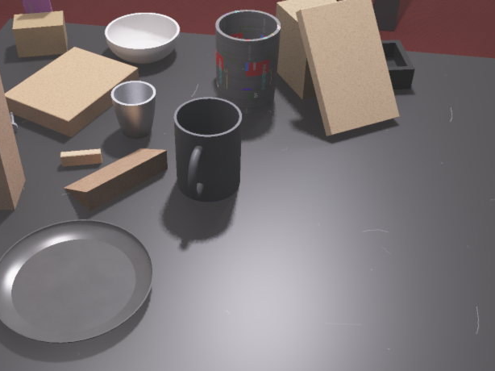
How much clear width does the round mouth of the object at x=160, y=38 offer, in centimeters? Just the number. 11
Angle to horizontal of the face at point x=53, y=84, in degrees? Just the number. 0
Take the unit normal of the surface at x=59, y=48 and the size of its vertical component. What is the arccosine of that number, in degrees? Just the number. 90
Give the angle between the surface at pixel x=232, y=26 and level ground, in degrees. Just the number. 90
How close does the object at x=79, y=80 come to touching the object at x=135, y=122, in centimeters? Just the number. 4
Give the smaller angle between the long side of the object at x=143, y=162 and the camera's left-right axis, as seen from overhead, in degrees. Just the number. 44
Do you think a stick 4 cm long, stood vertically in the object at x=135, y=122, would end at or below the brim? yes
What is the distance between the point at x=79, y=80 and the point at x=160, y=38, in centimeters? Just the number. 19
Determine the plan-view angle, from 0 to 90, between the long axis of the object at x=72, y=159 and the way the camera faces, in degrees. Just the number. 79
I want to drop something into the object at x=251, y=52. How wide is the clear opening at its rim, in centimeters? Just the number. 8
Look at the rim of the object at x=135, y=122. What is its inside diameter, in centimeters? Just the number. 5
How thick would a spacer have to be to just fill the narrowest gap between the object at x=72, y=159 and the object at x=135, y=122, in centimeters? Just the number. 5
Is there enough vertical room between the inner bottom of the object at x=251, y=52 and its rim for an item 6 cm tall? yes
